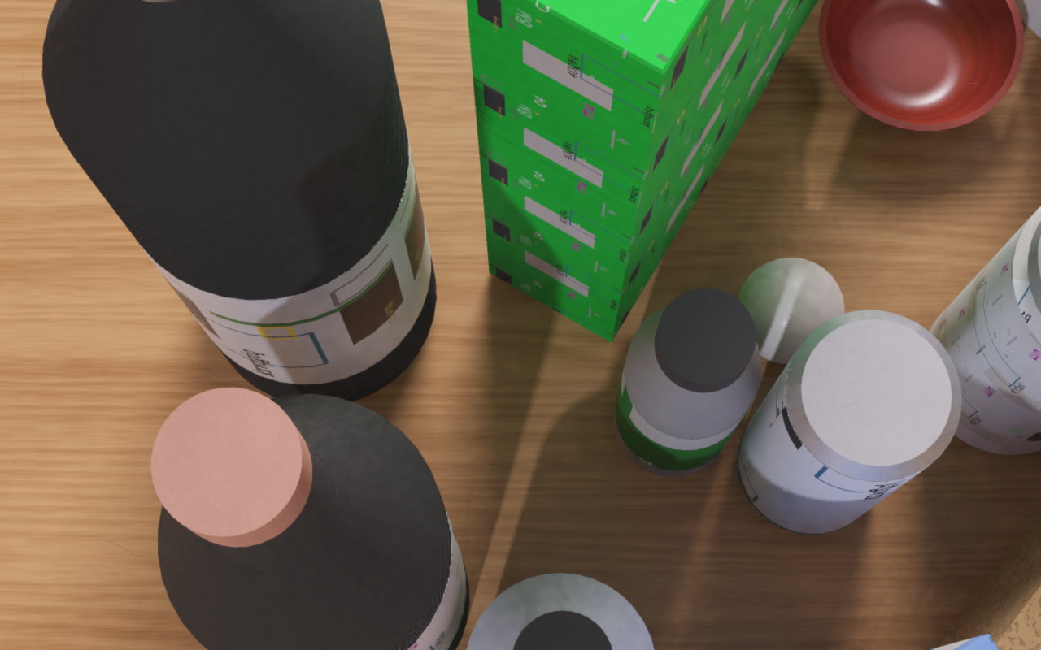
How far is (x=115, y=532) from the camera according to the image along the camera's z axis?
63.8 cm

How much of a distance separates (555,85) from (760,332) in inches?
8.18

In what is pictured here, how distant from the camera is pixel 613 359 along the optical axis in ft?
2.14

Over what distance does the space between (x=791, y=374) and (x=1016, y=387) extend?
0.09 meters

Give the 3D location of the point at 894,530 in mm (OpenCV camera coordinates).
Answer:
(139, 76, 636)

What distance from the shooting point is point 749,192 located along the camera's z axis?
66.9cm

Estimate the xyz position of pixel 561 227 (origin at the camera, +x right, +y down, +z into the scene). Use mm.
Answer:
(13, -32, 553)

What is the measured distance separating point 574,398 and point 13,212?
0.23 meters

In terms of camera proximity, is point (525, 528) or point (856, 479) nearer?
point (856, 479)

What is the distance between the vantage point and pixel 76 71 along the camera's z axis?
0.41 meters

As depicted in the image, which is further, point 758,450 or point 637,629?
point 758,450

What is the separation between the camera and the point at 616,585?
2.073 ft

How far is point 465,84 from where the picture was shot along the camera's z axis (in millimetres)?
681

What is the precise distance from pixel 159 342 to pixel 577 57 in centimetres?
29.2

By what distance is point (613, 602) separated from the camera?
1.757 ft

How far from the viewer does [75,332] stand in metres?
0.66
